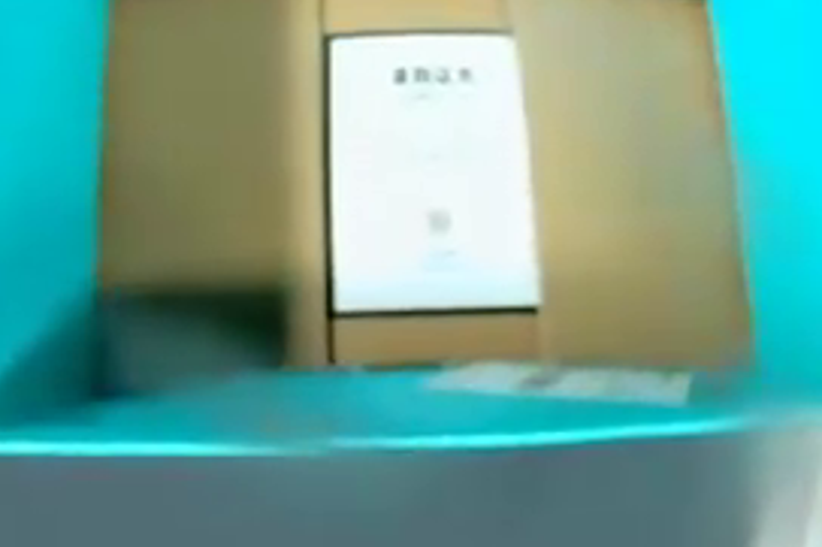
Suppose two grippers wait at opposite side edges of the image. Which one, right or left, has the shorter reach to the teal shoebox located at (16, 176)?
left

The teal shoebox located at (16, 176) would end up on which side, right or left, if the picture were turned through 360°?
left

